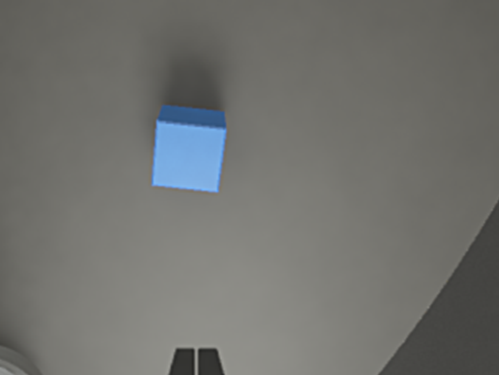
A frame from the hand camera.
how far to the block from the fingertips
Use mm. Roughly is fine. Number only. -> 173
Estimate how far the surface at 399,335 sits to the left or right of the gripper tips. Use mm. Roughly is fine. -> 179 to the right
gripper pushed 100 millimeters where it points... still short of the surface at 399,335? True or false? -> True.
